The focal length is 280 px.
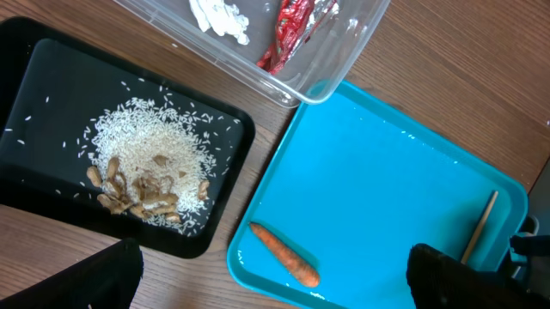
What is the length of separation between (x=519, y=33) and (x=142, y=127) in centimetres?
55.6

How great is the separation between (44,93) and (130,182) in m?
0.14

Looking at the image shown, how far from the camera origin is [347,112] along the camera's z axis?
1.247 ft

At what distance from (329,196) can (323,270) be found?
4.35 inches

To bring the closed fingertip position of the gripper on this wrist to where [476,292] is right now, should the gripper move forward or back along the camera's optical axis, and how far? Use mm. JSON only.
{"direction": "back", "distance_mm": 31}

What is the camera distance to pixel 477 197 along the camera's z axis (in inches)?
17.22

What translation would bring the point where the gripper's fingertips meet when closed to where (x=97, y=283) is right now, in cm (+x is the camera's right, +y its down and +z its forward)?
(-4.6, 0.0, -2.3)

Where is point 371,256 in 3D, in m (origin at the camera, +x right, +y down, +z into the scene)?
(0.143, 0.151, 0.416)

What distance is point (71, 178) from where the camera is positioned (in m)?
0.33

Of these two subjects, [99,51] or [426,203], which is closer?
[99,51]

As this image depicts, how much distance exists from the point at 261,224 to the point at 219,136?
0.13 metres

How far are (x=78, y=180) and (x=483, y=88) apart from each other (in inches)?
22.52

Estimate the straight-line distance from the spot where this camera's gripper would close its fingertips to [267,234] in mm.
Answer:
286

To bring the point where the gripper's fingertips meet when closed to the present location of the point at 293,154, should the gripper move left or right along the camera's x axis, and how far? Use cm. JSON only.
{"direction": "right", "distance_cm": 2.4}

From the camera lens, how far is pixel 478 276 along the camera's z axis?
68 mm

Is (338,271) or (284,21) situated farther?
(338,271)

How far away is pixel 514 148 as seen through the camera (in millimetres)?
442

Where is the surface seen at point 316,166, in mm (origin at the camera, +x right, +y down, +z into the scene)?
(56, 15, 382)

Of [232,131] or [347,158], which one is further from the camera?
[347,158]

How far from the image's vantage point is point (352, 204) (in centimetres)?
40.0

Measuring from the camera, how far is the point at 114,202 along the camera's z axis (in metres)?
0.34

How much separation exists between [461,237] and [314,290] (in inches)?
9.96

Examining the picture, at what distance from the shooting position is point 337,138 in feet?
1.25

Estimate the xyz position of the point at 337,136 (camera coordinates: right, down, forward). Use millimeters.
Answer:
(84, -26, 382)

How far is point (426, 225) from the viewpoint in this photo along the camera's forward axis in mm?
427
